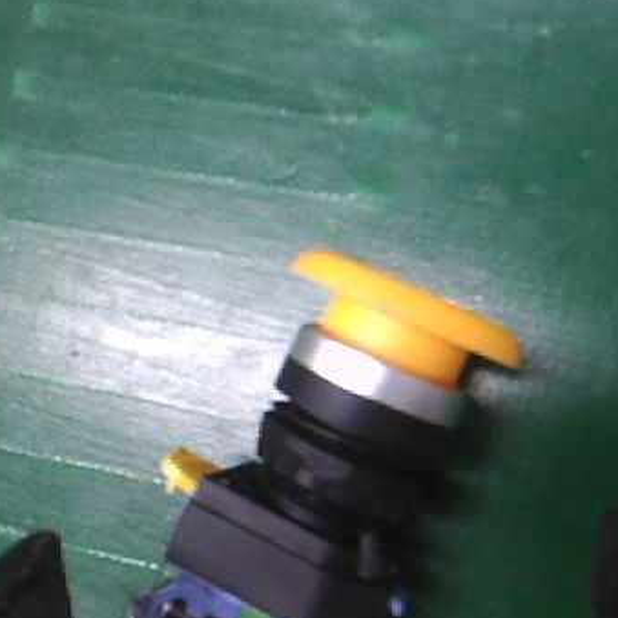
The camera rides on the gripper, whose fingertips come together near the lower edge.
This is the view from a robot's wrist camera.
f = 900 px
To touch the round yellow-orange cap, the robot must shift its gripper 0.01 metres right, 0.03 metres up and 0.03 metres forward.
